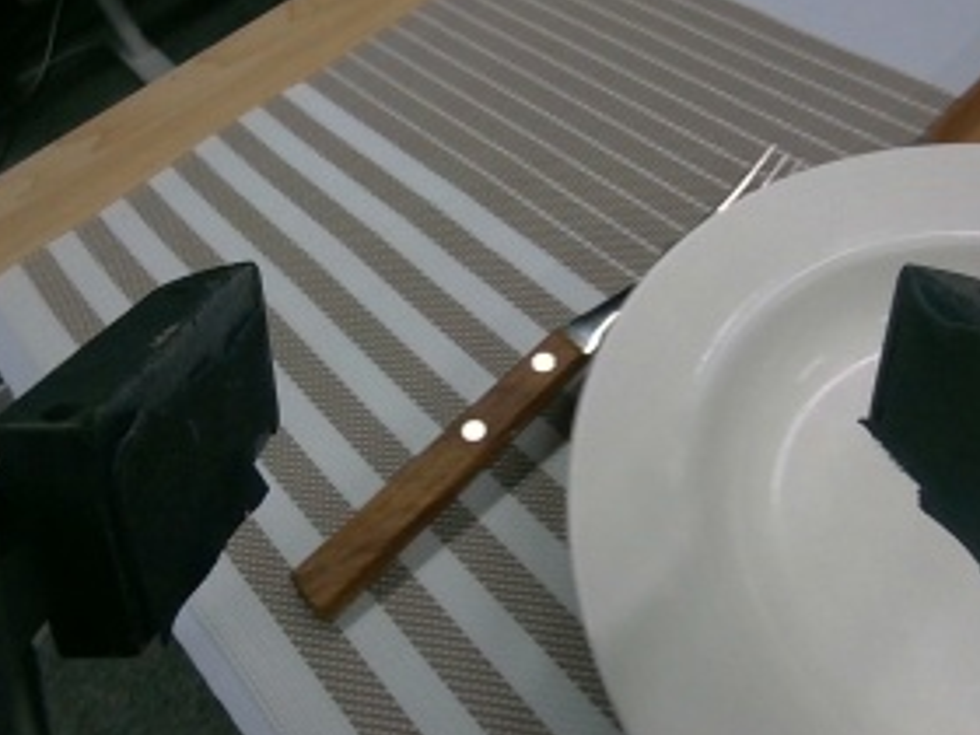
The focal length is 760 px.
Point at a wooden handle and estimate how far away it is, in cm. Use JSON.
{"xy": [358, 554], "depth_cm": 19.4}
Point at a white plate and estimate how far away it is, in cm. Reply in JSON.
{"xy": [806, 628], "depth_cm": 17.3}
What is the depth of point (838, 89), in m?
0.289
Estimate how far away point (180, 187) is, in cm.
30.5
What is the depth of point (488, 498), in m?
0.212
